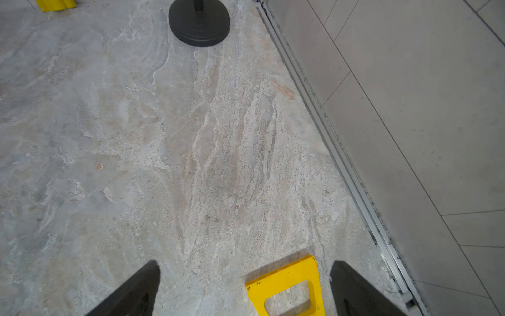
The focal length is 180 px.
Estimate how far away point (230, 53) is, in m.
0.344
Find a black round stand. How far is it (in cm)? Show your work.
Location: (199, 23)
Edges: (169, 23), (230, 23)
Apparent span = 230 − 169 = 61 px
Physical span ≈ 11.4 cm
Depth = focal length × physical span ÷ apparent span = 180 × 11.4 ÷ 61 = 33.6 cm
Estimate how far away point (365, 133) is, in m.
0.305
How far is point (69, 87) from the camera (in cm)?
28.2
